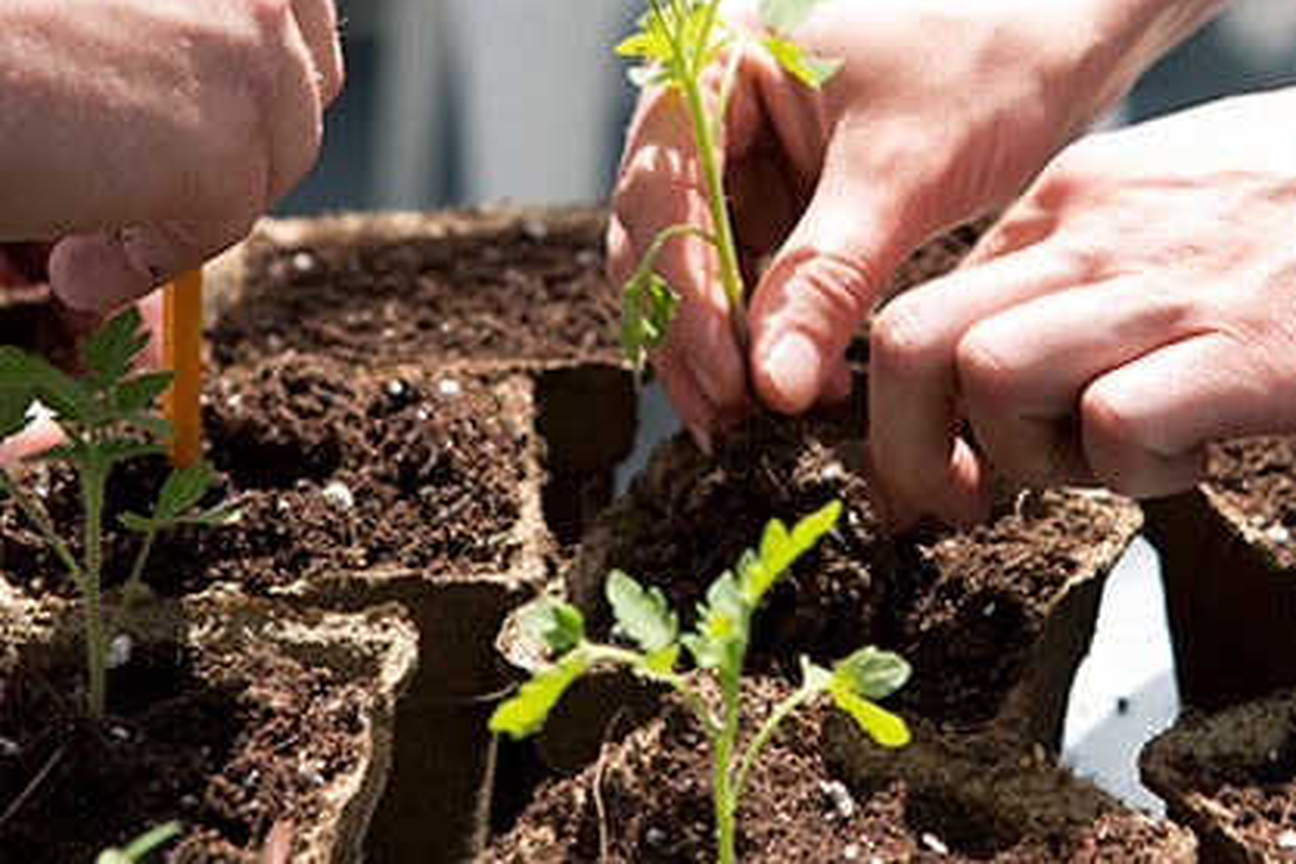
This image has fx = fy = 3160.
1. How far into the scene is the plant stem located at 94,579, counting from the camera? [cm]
61.2
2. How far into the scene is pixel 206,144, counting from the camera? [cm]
59.8
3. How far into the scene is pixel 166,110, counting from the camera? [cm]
59.2
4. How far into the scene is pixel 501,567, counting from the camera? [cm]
67.2
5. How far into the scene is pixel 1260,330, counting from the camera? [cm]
65.4
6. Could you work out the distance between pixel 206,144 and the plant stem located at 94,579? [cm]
8.8
